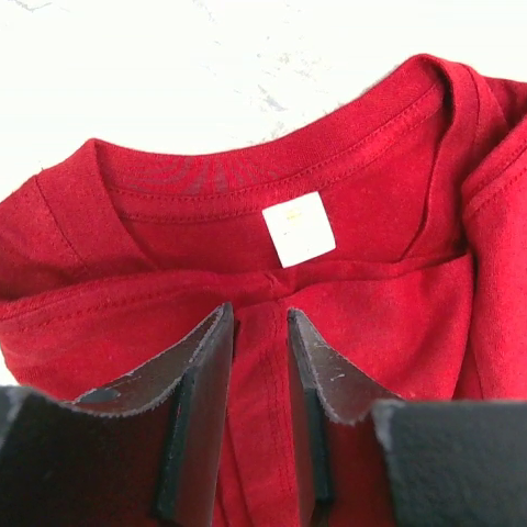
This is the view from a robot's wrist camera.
What is the distance between the camera and the white label?
[1] 18 centimetres
[2] 6 centimetres
[3] 11 centimetres
Answer:
[1]
Verify: width of the white label > 6 centimetres?
[1] Yes
[2] No
Answer:
[2]
Need depth of the red cloth from the camera.
[1] 16 centimetres
[2] 22 centimetres
Answer:
[1]
